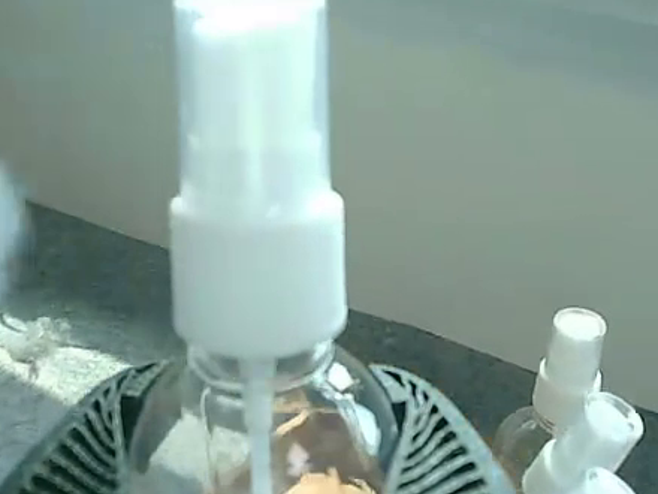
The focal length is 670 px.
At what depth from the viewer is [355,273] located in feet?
1.660

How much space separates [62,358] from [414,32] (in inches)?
11.62

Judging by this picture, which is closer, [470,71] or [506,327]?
[470,71]

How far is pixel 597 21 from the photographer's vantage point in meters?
0.385

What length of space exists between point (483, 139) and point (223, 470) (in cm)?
37.3

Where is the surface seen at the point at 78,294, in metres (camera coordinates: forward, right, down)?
(0.467, -0.177, 0.033)

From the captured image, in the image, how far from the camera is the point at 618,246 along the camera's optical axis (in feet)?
1.423

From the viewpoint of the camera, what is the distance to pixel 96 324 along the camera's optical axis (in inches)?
17.30

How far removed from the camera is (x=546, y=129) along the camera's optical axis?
1.377 ft

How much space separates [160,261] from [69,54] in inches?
6.95

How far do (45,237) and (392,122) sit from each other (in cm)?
29.0

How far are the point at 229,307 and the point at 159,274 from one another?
0.435 meters

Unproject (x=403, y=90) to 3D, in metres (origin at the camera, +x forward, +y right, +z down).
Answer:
(0.440, 0.048, -0.101)

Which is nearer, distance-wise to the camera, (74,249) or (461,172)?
(461,172)

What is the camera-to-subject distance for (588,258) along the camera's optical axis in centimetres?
44.3

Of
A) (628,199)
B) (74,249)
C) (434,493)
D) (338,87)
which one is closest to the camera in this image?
(434,493)

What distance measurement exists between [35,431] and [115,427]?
286 millimetres

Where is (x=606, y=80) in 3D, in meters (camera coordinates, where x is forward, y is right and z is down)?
(0.397, 0.159, -0.096)

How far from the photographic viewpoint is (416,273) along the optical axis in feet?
1.605

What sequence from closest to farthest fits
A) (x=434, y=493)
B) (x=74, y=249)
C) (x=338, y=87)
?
(x=434, y=493)
(x=338, y=87)
(x=74, y=249)

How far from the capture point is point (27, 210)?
1.864 feet

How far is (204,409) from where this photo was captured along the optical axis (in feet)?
0.319

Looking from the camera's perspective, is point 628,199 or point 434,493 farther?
point 628,199
